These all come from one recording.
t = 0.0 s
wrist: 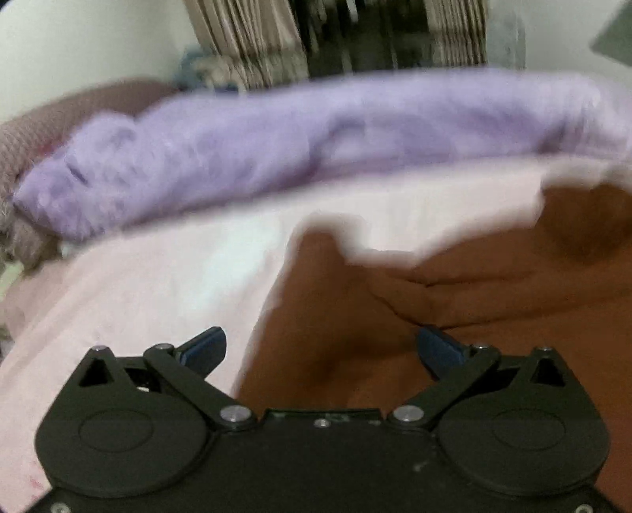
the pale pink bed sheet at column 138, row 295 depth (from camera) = 27.9cm.
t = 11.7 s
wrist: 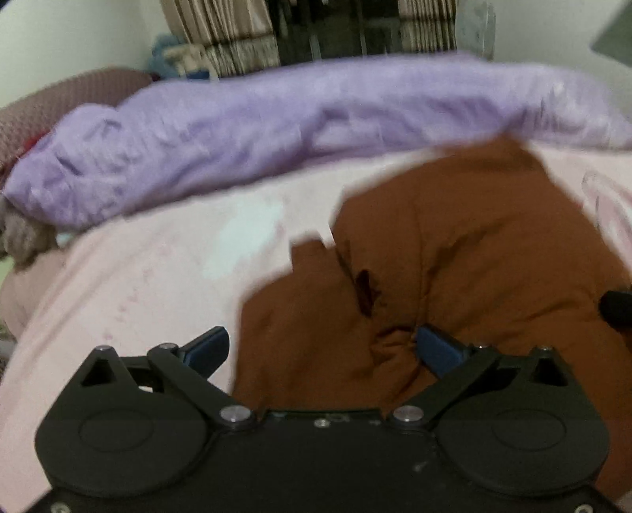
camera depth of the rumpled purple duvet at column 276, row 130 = 44.9cm.
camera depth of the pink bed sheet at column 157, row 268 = 32.2cm.
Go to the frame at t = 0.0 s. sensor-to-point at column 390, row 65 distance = 270.2cm.
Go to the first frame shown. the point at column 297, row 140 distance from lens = 39.6cm.
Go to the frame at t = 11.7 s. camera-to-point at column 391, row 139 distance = 43.5cm.
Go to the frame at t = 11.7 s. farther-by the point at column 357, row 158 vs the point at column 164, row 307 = 16.3cm.
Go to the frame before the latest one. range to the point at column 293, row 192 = 38.5cm.
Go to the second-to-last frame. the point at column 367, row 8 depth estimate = 201.0cm.
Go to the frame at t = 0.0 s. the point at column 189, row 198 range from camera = 38.7cm.
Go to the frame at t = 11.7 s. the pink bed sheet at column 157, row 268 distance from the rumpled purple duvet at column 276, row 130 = 28.7cm.
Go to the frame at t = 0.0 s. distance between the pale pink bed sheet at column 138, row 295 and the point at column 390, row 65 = 341.1cm.
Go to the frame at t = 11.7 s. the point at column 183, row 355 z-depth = 9.4cm.
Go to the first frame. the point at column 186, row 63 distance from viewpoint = 167.2cm.
